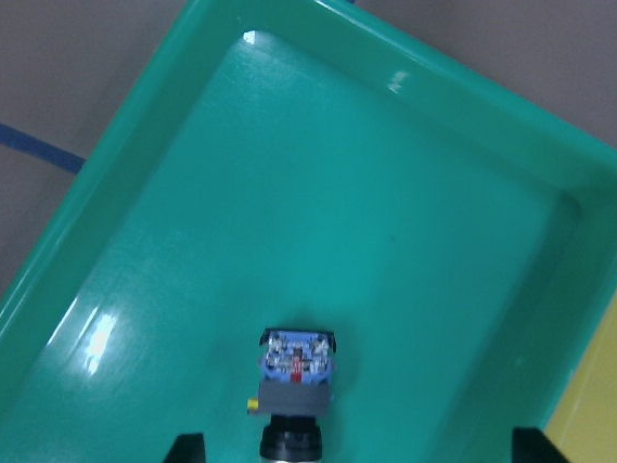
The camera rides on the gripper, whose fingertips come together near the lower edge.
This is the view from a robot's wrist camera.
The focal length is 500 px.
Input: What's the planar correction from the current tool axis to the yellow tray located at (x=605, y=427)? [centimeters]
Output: right 14.1; down 4.3
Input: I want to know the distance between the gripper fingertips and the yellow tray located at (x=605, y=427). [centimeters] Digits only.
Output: 18.0
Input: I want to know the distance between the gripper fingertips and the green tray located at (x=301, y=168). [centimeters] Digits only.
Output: 15.0
